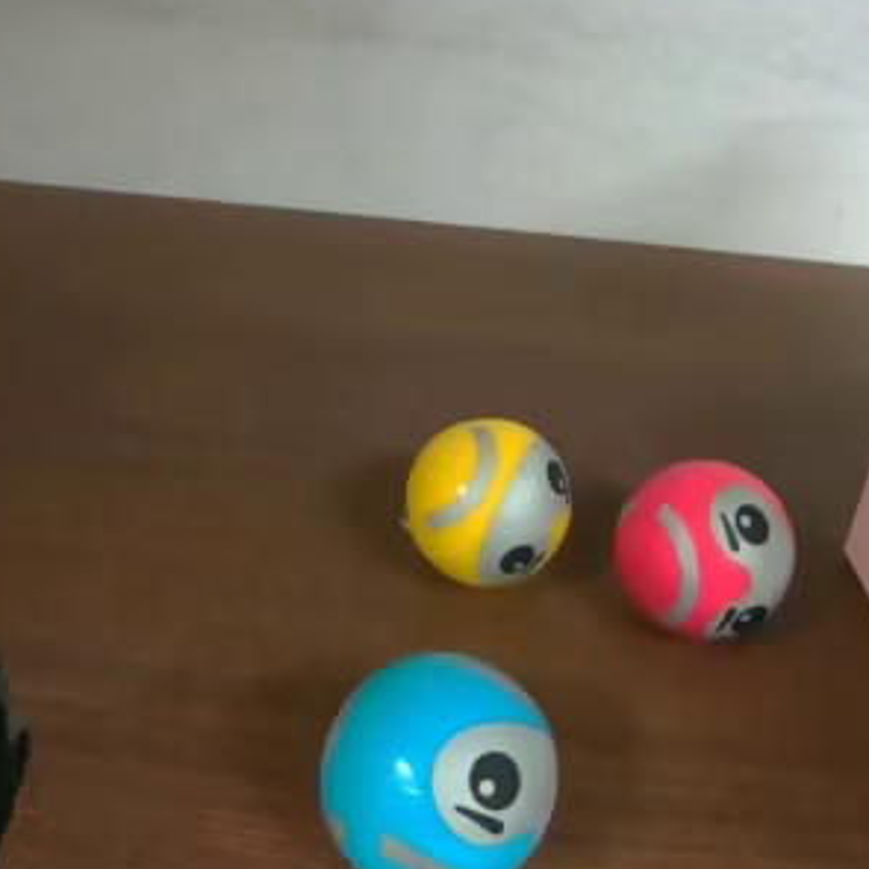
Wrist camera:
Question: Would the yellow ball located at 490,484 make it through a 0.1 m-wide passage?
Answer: yes

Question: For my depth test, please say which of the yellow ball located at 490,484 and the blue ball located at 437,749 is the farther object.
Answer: the yellow ball

